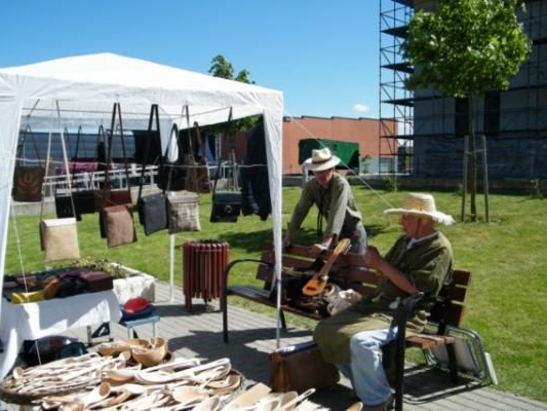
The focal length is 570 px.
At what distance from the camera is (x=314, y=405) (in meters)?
3.38

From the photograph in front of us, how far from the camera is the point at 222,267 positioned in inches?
268

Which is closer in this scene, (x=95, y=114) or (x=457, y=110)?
(x=95, y=114)

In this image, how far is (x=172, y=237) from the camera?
7.31 meters

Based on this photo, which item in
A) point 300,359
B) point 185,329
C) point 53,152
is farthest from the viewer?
point 53,152

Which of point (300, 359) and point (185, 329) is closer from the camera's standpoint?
point (300, 359)

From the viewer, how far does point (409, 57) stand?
36.2 feet

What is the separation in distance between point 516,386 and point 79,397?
3155 mm

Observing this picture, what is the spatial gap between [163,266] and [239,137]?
16.5 m

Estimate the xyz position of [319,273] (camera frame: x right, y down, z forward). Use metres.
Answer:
(0.41, 0.60, 5.01)

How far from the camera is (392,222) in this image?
11.6 meters

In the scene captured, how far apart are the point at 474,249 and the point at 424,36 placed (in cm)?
418

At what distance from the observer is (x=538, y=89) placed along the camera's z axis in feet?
65.2

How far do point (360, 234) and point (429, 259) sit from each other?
1.61 meters

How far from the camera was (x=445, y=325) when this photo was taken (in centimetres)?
429

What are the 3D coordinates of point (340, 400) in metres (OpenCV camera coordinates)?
(0.49, 1.44, 4.22)

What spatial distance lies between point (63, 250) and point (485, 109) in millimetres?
19300

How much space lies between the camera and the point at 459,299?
14.0 ft

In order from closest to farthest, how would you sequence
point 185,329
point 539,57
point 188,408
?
point 188,408
point 185,329
point 539,57

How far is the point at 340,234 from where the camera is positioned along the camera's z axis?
5.45 metres

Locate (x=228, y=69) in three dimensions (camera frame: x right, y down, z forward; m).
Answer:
(-1.57, -4.71, 19.76)

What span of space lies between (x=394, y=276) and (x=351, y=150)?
771 inches

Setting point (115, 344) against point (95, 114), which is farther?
point (95, 114)
